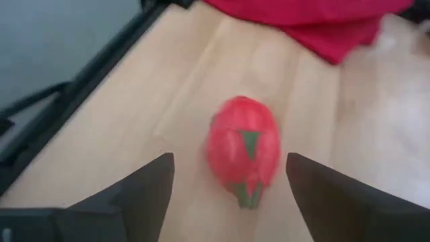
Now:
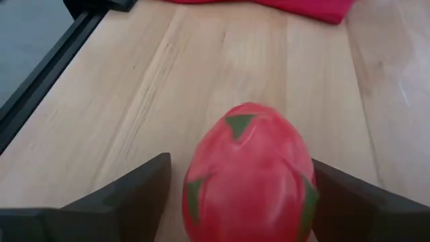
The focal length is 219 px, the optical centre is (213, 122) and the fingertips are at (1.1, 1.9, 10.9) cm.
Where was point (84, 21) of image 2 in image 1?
[153, 8]
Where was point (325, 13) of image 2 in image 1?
[329, 55]
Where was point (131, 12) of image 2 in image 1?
[189, 9]
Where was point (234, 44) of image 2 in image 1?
[261, 59]
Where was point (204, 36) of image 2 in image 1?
[240, 46]
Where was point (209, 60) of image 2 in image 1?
[241, 66]
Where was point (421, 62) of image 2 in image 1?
[379, 109]
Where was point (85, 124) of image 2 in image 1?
[151, 88]
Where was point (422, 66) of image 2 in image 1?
[378, 112]
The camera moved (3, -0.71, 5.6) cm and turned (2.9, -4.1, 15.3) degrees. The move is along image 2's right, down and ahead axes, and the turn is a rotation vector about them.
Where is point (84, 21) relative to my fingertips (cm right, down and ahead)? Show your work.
In image 1: (153, 8)
Lens distortion: small
With the camera's turn undone = (153, 8) rotated by (-2.9, 4.1, -15.3) degrees = (145, 41)
Parallax in x = 145 − 84 = 61 px
Pixels from centre = 145 − 213 = -68 px
Depth = (focal length × move right − pixels from centre × move ahead) / parallax = (219 × 3 − (-68) × 5.6) / 61 = (657 − (-380.8)) / 61 = 1037.8 / 61 = 17.0 cm
Right of the camera = (x − centre x) × depth / focal length = (84 − 213) × 17.0 / 219 = -10.0 cm
Down from the camera = (y − centre y) × depth / focal length = (21 − 122) × 17.0 / 219 = -7.8 cm
From the fingertips = (right, down, depth) − fingertips = (-10.0, -7.8, 17.0) − (1.1, 1.9, 10.9) = (-11.1, -9.7, 6.1) cm
If I closed now, would that point be between the fingertips? no
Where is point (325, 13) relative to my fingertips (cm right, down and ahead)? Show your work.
In image 1: (329, 55)
Lens distortion: small
With the camera's turn undone = (329, 55) rotated by (-2.9, 4.1, -15.3) degrees = (326, 34)
Parallax in y = 34 − 13 = 21 px
Pixels from centre = 34 − 122 = -88 px
Depth = (focal length × move down − pixels from centre × move ahead) / parallax = (219 × (-0.71) − (-88) × 5.6) / 21 = (-155.49 − (-492.8)) / 21 = 337.31 / 21 = 16.1 cm
Right of the camera ≈ 8.4 cm
Down from the camera ≈ -8.1 cm
From the fingertips = (right, down, depth) − fingertips = (8.4, -8.1, 16.1) − (1.1, 1.9, 10.9) = (7.3, -10.0, 5.2) cm
If I closed now, would that point be between the fingertips? no
